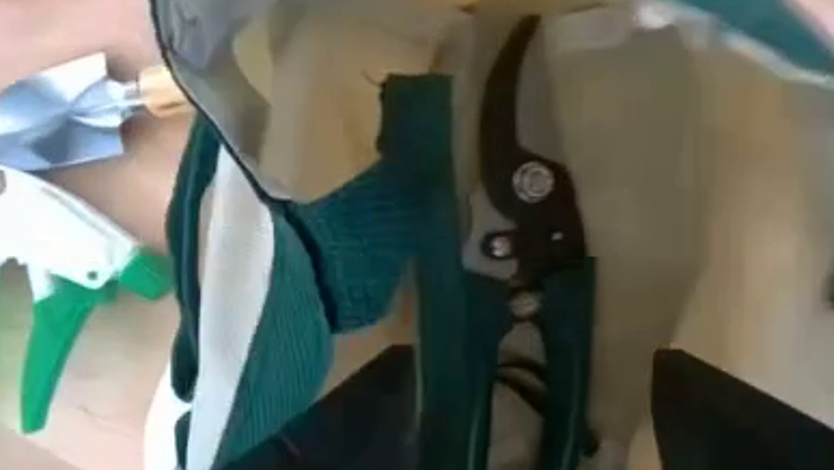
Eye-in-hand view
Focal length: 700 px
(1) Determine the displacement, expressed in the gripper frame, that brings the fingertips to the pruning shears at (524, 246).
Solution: right: 0.5 cm / down: 2.0 cm / forward: 12.0 cm
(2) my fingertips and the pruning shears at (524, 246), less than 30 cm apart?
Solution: yes
